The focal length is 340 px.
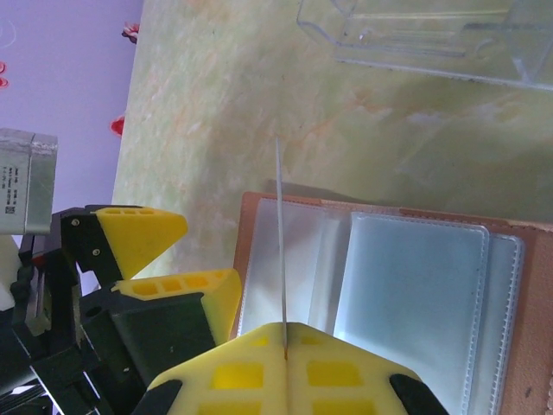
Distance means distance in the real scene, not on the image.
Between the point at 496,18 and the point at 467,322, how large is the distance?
108mm

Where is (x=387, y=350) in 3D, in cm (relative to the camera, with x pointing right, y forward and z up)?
(4.2, 13.1, -5.6)

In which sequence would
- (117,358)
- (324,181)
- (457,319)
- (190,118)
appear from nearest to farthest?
(457,319) → (117,358) → (324,181) → (190,118)

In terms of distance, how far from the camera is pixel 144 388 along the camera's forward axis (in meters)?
0.148

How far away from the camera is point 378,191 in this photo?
0.497 feet

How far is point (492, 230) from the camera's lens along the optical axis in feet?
0.365

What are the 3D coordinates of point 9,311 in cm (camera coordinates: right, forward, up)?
(-12.5, 15.4, -4.8)

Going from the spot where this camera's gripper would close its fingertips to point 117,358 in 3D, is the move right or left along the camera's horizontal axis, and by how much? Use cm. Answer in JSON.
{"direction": "left", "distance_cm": 6.8}

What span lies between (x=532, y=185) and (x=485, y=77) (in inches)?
1.70

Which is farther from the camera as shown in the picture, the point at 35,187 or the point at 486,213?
the point at 35,187

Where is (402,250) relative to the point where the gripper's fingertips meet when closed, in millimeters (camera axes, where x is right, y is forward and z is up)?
(47, 39, 20)

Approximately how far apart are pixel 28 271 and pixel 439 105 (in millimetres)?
209

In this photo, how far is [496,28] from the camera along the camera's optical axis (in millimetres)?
120

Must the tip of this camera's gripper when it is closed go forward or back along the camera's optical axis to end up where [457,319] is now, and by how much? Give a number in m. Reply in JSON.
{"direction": "forward", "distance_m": 0.021}

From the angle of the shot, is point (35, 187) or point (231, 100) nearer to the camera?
point (35, 187)

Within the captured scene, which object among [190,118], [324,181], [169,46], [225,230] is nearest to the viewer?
[324,181]

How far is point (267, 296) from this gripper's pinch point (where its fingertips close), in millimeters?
100

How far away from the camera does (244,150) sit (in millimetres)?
246

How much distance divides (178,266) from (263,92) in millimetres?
177

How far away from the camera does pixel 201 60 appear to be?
32.9 cm

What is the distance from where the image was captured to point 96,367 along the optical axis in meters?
0.134

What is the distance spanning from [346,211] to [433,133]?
2.03 inches

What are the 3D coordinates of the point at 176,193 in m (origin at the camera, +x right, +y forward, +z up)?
(-0.103, 0.338, 0.015)

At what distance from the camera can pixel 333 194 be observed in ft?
0.567

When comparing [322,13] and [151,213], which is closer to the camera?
[322,13]

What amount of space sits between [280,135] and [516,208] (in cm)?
13.8

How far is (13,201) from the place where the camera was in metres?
0.142
